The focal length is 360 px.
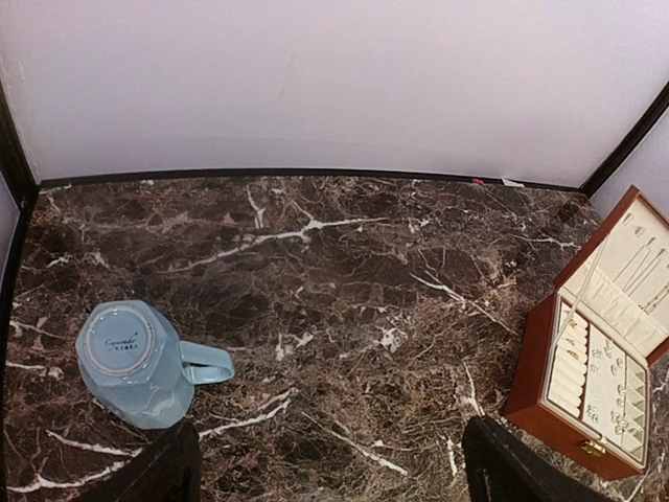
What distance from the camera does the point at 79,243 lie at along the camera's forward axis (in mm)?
333

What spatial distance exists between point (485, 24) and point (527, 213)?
35.7 centimetres

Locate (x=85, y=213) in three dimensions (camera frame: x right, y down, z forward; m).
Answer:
(-0.282, -0.045, 0.355)

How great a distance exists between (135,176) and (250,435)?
13.40 inches

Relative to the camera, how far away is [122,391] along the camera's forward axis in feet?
0.596

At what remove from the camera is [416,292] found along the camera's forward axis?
16.39 inches

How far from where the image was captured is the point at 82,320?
11.36 inches

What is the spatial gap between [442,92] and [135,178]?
0.429 metres

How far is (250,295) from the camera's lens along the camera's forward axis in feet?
1.173

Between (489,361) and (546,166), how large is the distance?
20.02 inches

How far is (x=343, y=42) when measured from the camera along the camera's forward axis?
0.361 m

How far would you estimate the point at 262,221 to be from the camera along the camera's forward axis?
417 mm

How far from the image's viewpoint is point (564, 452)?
1.046 feet

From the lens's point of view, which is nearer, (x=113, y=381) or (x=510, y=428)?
(x=113, y=381)

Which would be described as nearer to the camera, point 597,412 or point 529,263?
point 597,412

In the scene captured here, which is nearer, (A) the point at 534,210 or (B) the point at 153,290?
(B) the point at 153,290

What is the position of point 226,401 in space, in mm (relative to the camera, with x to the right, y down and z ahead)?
(-87, 131, 290)
